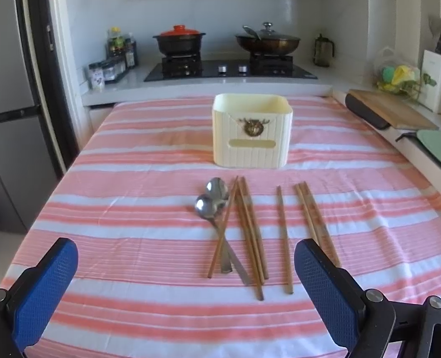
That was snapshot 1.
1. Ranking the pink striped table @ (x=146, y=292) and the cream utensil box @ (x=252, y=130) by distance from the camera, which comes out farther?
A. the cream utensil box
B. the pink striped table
A. the cream utensil box
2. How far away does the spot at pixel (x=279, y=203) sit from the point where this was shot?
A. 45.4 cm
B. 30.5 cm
A. 45.4 cm
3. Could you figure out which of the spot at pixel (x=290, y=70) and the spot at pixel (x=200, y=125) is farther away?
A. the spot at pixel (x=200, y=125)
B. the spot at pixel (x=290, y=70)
B. the spot at pixel (x=290, y=70)
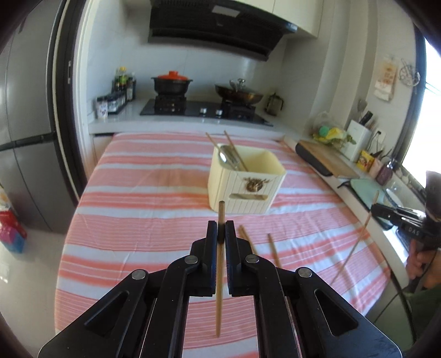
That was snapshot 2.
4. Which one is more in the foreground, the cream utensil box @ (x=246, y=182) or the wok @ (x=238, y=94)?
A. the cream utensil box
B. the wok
A. the cream utensil box
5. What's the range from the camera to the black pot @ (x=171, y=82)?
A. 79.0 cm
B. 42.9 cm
A. 79.0 cm
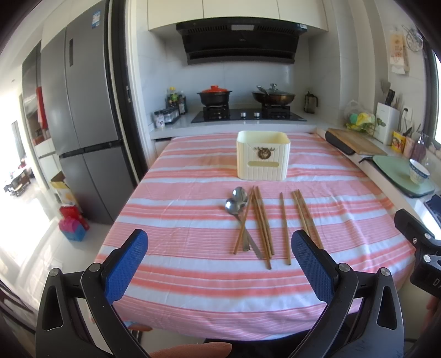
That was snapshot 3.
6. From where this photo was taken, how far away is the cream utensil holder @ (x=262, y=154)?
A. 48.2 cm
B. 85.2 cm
A. 48.2 cm
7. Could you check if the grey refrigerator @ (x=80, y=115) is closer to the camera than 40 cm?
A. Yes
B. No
B. No
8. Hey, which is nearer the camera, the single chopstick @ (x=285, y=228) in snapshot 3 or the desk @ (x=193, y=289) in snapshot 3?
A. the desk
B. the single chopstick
A. the desk
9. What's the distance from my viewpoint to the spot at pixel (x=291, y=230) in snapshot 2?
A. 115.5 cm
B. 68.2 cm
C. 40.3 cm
C. 40.3 cm
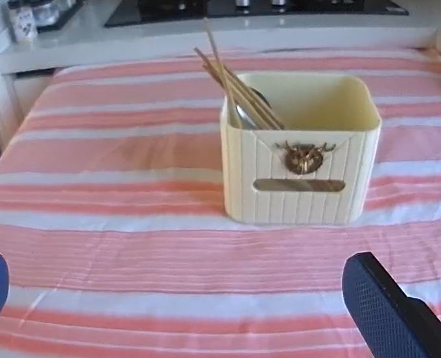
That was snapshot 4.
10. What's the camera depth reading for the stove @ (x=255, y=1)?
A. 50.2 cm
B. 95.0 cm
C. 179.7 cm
B. 95.0 cm
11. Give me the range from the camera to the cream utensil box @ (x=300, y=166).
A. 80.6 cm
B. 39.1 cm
B. 39.1 cm
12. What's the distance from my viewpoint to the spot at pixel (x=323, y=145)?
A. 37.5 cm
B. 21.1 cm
A. 37.5 cm
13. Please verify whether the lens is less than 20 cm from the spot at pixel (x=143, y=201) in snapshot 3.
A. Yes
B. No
B. No
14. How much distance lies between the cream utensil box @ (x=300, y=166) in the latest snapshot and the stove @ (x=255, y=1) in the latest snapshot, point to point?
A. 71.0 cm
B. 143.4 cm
A. 71.0 cm
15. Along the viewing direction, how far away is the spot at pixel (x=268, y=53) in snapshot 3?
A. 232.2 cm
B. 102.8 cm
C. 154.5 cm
B. 102.8 cm
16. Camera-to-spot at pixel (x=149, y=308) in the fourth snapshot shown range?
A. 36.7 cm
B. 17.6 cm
A. 36.7 cm
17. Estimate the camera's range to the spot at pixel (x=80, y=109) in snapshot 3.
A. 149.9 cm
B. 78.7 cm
B. 78.7 cm
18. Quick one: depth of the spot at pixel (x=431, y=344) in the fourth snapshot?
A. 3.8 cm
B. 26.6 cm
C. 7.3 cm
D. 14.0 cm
C. 7.3 cm
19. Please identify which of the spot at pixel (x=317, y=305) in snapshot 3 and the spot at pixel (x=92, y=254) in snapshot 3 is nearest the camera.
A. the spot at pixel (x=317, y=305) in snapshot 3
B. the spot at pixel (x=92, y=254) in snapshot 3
A. the spot at pixel (x=317, y=305) in snapshot 3
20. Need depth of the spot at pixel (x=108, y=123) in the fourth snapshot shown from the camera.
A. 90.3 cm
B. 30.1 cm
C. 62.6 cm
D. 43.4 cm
C. 62.6 cm
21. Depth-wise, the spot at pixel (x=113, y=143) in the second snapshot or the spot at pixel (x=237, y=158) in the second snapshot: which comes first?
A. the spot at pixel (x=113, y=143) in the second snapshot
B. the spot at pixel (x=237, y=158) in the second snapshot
B. the spot at pixel (x=237, y=158) in the second snapshot
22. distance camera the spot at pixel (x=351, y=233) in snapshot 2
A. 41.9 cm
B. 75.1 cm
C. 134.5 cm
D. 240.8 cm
A. 41.9 cm
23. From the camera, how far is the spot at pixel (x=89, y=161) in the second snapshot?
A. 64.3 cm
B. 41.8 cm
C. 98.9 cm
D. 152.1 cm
A. 64.3 cm
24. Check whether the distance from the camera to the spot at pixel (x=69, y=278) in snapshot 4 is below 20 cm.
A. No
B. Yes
A. No
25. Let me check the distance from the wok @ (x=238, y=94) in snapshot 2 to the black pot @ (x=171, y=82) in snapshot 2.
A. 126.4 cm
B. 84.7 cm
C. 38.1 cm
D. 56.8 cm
C. 38.1 cm
